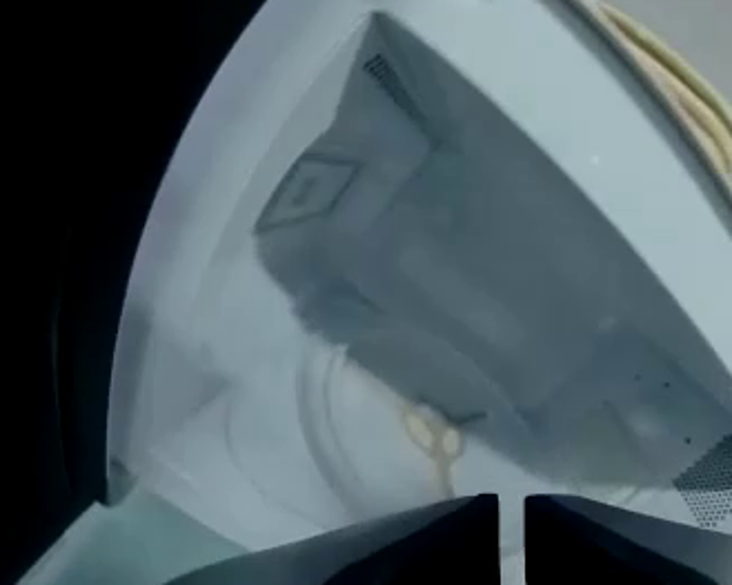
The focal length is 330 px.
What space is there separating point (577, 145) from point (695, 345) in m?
0.069

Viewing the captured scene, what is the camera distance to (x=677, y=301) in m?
0.058

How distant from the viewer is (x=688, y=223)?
0.053 metres

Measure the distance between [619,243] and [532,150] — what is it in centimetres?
2.9

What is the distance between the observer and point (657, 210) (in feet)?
0.179

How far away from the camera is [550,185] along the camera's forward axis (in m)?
0.065

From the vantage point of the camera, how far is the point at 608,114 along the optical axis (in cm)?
5.3

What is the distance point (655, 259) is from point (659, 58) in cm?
10.6

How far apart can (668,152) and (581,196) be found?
0.023 metres

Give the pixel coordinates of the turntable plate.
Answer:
[334,412]

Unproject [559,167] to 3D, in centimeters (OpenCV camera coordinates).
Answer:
(3.7, -2.7, 5.9)

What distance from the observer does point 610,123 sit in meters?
0.053

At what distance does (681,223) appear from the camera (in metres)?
0.053

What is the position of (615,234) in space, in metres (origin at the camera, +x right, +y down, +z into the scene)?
(0.053, -0.015, 0.060)

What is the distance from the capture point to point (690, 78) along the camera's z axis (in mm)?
82
